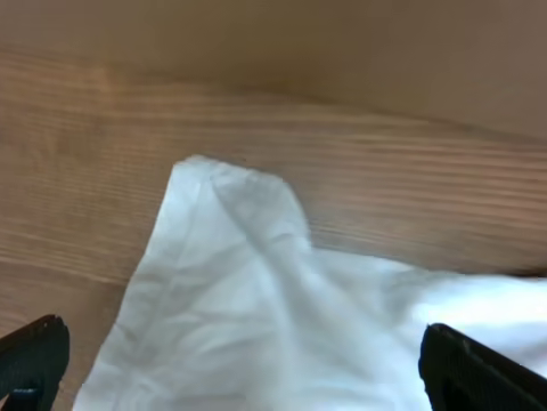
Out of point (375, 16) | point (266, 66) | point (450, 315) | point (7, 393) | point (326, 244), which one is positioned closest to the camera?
point (7, 393)

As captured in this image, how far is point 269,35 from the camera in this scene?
214 mm

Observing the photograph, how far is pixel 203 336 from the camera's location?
252mm

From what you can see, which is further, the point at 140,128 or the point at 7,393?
the point at 140,128

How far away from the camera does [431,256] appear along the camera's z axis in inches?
10.85

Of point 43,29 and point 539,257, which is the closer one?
point 43,29

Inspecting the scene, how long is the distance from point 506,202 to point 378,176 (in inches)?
3.82

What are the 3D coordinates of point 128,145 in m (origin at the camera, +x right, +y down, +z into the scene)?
(-0.113, -0.047, 0.281)

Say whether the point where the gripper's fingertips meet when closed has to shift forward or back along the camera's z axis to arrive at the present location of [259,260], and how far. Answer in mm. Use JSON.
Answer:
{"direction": "forward", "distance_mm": 172}

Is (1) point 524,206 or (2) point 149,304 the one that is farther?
(1) point 524,206

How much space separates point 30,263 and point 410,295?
26.7 centimetres

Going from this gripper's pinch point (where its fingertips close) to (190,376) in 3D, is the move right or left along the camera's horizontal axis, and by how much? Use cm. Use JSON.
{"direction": "left", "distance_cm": 4.8}

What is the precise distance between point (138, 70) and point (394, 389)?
0.295m

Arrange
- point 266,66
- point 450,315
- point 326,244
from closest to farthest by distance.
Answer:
1. point 450,315
2. point 266,66
3. point 326,244

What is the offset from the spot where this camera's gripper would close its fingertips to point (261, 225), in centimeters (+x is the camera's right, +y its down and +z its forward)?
(-0.1, -2.0, 17.4)

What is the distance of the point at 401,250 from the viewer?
0.275 m

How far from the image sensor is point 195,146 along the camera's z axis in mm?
284

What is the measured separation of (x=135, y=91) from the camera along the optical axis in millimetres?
290

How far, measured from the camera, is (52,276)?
254mm

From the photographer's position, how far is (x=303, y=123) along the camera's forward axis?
0.292 meters

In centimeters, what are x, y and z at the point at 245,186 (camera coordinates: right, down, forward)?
(-2.1, -1.4, 26.8)

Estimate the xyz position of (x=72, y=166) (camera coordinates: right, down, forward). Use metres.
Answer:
(-0.155, -0.030, 0.274)

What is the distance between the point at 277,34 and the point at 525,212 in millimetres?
226

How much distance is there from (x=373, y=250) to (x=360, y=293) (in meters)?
0.033

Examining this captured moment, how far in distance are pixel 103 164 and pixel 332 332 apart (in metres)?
0.209

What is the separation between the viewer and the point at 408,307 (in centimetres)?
24.3

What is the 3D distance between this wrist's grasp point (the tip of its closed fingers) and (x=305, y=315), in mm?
173
